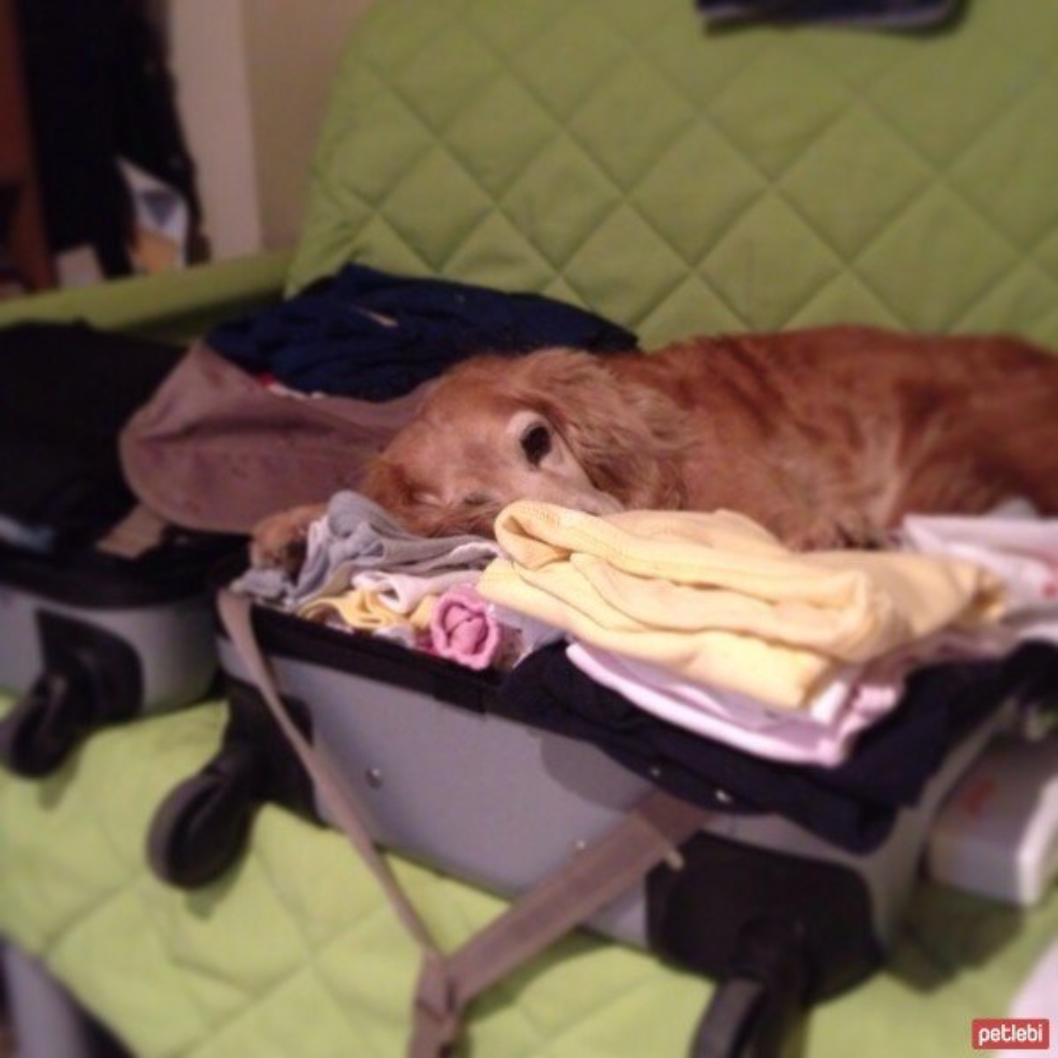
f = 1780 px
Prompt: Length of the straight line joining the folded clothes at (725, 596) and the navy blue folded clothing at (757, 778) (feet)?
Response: 0.3

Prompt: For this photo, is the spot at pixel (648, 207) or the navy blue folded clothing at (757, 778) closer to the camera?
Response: navy blue folded clothing at (757, 778)

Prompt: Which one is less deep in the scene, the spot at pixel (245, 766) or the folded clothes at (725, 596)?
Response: folded clothes at (725, 596)

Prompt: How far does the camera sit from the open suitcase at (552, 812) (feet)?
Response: 3.8

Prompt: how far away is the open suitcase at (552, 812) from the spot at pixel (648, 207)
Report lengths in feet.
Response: 2.2

